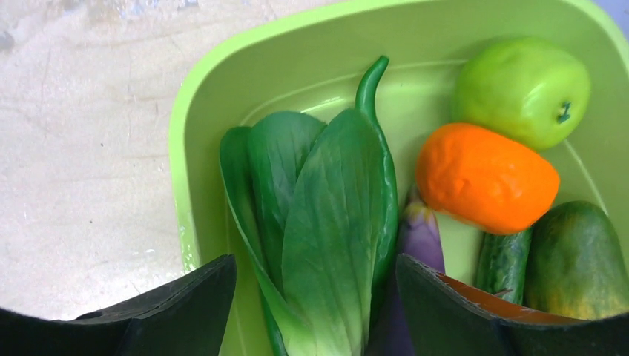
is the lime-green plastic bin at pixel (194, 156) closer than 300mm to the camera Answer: Yes
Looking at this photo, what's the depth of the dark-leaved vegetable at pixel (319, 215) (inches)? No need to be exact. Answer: 7in.
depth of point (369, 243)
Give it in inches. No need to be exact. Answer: It's roughly 7in from the lens.
